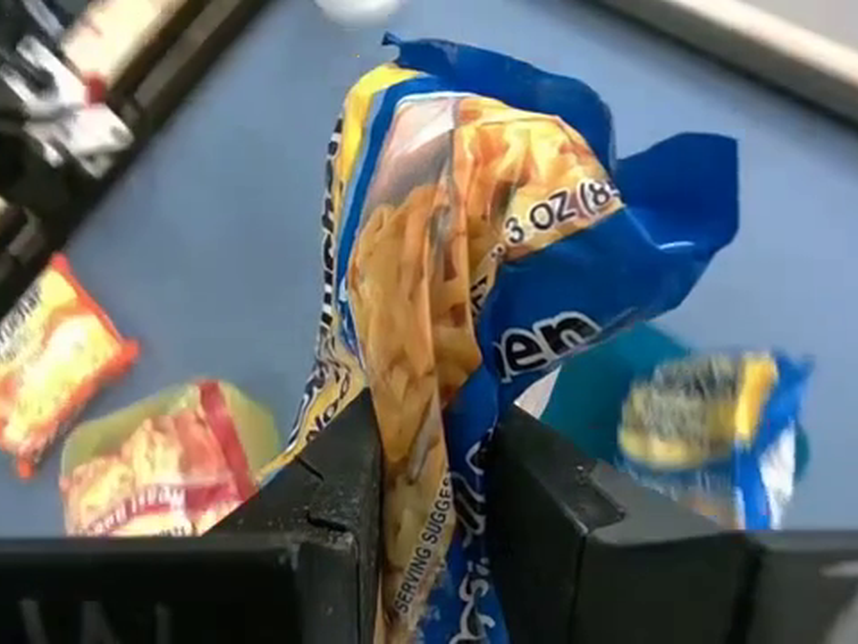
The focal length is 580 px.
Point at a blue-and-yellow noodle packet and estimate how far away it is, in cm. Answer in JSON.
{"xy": [517, 242], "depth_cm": 8.1}
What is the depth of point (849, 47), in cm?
32.9
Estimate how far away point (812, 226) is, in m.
0.318
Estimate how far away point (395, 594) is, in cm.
8.5
